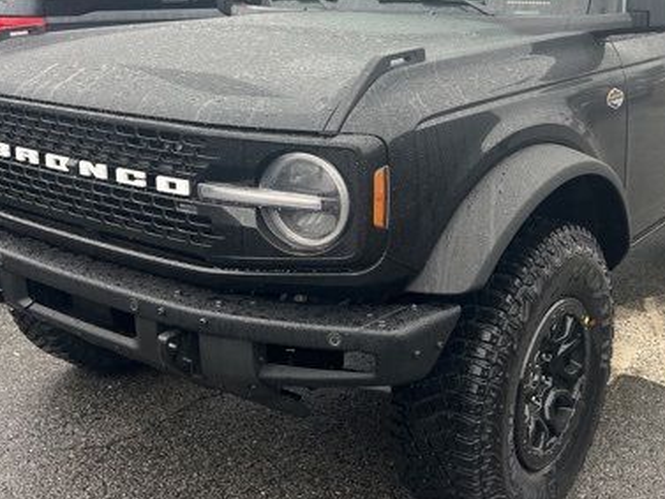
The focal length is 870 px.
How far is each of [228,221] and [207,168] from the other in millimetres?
134

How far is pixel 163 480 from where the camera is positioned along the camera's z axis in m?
2.88

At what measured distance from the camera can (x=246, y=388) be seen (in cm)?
213

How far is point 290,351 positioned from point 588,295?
981 mm

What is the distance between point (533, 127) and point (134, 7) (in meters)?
3.48

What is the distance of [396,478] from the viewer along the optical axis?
2849mm

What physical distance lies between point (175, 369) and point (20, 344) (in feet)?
6.52

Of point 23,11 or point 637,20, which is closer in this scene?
point 637,20

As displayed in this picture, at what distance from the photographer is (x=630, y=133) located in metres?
2.91

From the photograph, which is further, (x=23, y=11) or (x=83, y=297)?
(x=23, y=11)

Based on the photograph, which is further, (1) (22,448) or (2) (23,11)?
(2) (23,11)

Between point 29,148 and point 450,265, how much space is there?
124 cm

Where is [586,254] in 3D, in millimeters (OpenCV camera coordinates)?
(740, 16, 2503)

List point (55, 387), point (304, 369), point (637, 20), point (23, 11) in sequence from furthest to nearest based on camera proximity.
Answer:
point (23, 11) → point (55, 387) → point (637, 20) → point (304, 369)

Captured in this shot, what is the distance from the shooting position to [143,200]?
2.20 m

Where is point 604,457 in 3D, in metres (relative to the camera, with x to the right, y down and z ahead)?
(0.91, 0.70, 2.92)

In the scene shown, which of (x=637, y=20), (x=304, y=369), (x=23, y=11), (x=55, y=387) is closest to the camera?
(x=304, y=369)

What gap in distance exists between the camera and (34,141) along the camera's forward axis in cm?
246

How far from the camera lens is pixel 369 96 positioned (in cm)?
199

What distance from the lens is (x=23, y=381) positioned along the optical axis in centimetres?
358

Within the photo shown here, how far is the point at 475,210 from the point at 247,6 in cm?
201

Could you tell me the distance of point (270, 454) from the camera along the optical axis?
3.01 metres

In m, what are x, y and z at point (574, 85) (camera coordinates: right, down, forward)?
(0.73, -0.50, 2.58)
